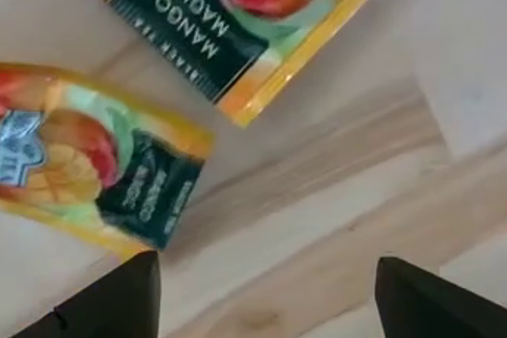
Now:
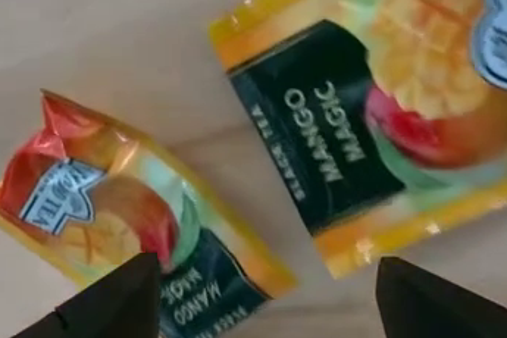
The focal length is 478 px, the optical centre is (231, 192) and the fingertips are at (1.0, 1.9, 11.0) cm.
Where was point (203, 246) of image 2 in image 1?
[139, 143]
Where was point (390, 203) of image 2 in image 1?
[261, 58]
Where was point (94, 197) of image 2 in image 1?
[41, 136]
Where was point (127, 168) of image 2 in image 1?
[57, 102]
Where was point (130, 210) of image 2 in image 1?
[73, 137]
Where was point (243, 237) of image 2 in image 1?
[165, 121]
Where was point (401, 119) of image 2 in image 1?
out of view
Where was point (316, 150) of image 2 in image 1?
[192, 36]
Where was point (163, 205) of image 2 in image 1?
[96, 122]
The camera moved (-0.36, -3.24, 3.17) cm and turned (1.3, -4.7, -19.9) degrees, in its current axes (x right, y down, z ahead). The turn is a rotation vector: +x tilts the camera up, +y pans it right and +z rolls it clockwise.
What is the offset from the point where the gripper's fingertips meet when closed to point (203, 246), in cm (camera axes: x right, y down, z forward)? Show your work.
In image 1: (139, 143)
Lens distortion: small
Without the rotation = (139, 143) rotated by (-1.3, 4.7, 19.9) degrees = (198, 133)
Parallax in y = 133 - 246 = -113 px
Pixels from centre = 133 - 192 = -59 px
Depth = (focal length · move down - pixels from centre · move ahead) / parallax = (478 · (-3.24) - (-59) · 3.17) / (-113) = (-1548.72 - (-187.03)) / (-113) = -1361.69 / (-113) = 12.1 cm
Right of the camera = (x - centre x) · depth / focal length = (203 - 231) · 12.1 / 478 = -0.7 cm
Down from the camera = (y - centre y) · depth / focal length = (246 - 192) · 12.1 / 478 = 1.4 cm
From the fingertips = (right, down, depth) - fingertips = (-0.7, 1.4, 12.1) - (1.0, 1.9, 11.0) = (-1.7, -0.5, 1.1) cm
Would the fingertips close on that exact spot? maybe
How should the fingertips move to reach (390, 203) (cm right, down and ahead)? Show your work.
In image 1: (261, 58)
Lens distortion: small
Without the rotation = (261, 58) rotated by (-1.3, 4.7, 19.9) degrees = (342, 93)
Parallax in y = 93 - 203 = -110 px
Pixels from centre = 93 - 192 = -99 px
Depth = (focal length · move down - pixels from centre · move ahead) / parallax = (478 · (-3.24) - (-99) · 3.17) / (-110) = (-1548.72 - (-313.83)) / (-110) = -1234.89 / (-110) = 11.2 cm
Right of the camera = (x - centre x) · depth / focal length = (390 - 231) · 11.2 / 478 = 3.7 cm
Down from the camera = (y - centre y) · depth / focal length = (203 - 192) · 11.2 / 478 = 0.3 cm
From the fingertips = (right, down, depth) - fingertips = (3.7, 0.3, 11.2) - (1.0, 1.9, 11.0) = (2.7, -1.6, 0.2) cm
Would the fingertips close on that exact spot? maybe
